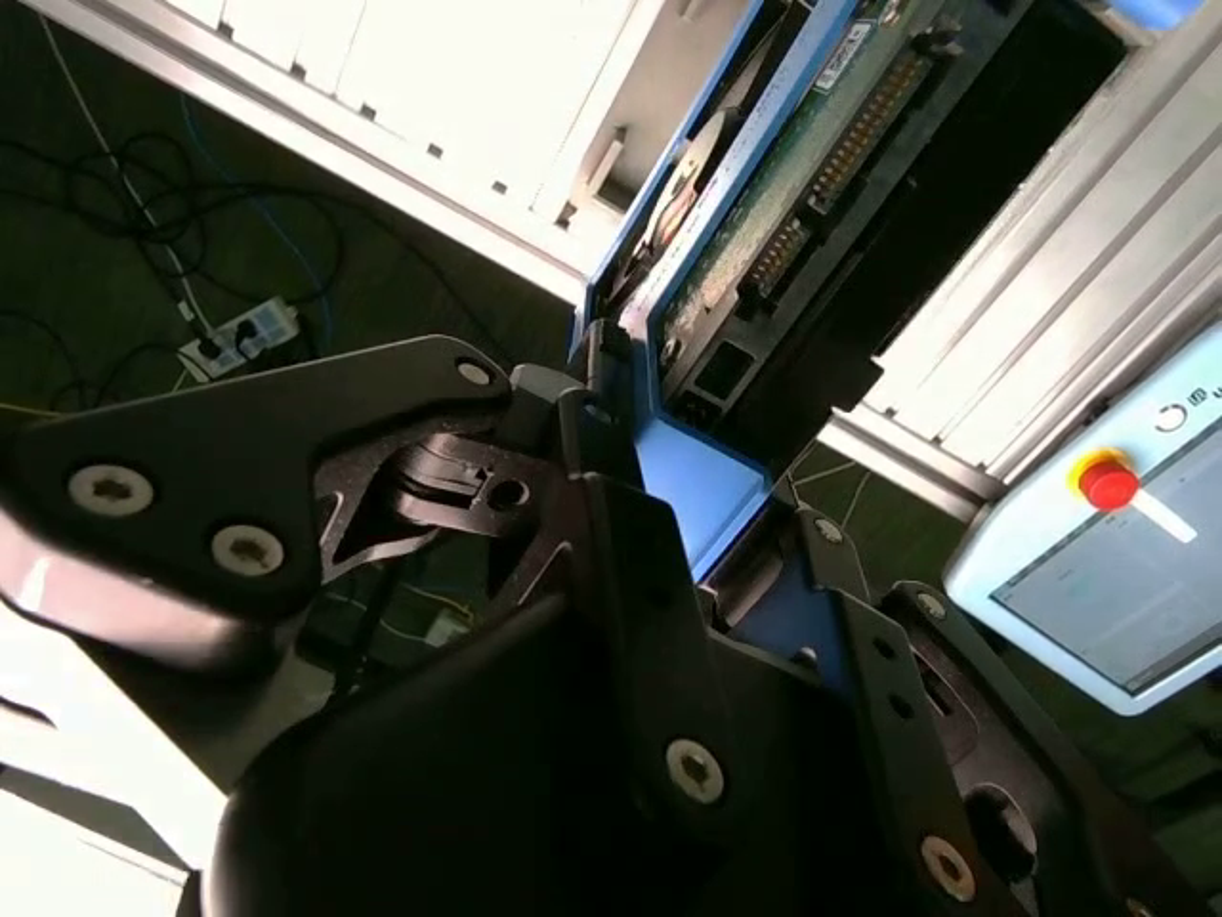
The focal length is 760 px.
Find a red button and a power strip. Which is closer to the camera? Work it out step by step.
Red button: pixel (1110, 486), depth ≈ 44.5 cm
Power strip: pixel (273, 319), depth ≈ 133.7 cm
Depths: 44.5 < 133.7
Closer to the camera: red button
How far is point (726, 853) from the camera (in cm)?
6.2
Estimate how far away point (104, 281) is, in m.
1.321
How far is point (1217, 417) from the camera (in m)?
0.440
